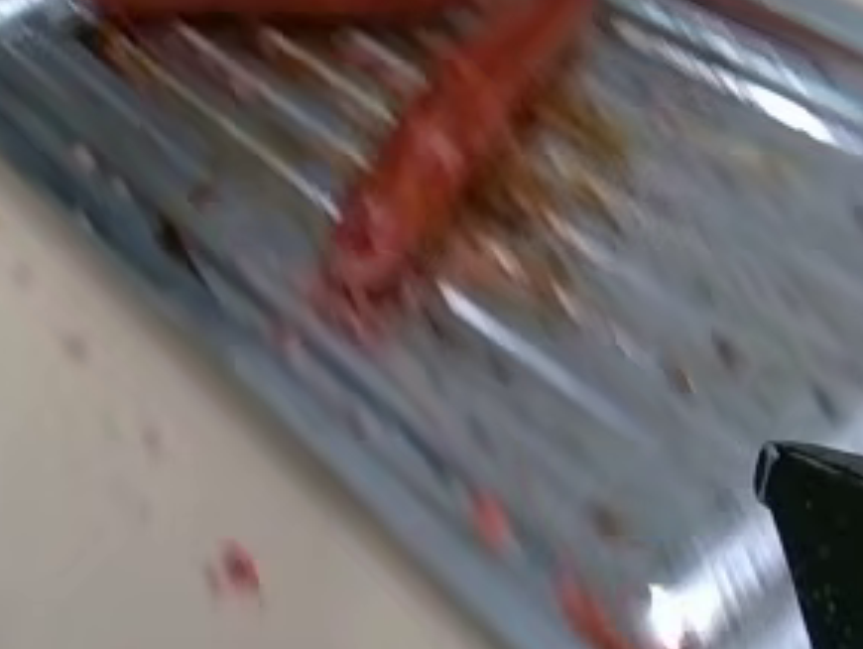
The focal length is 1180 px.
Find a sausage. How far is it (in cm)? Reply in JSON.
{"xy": [453, 132], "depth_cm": 20.9}
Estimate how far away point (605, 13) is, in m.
0.25
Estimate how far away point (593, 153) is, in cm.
22.8
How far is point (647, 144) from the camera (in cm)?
22.8
